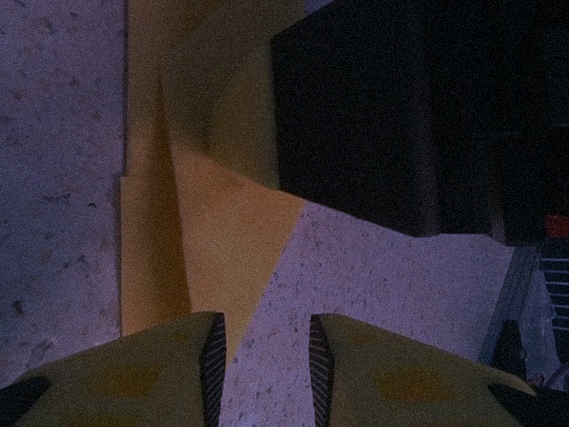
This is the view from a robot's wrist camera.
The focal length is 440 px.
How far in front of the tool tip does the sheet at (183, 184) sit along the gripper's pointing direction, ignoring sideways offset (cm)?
~5.4cm.
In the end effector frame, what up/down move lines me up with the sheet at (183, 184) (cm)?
Up 0.6cm.
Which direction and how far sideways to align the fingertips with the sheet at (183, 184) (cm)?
Left 2.7cm.
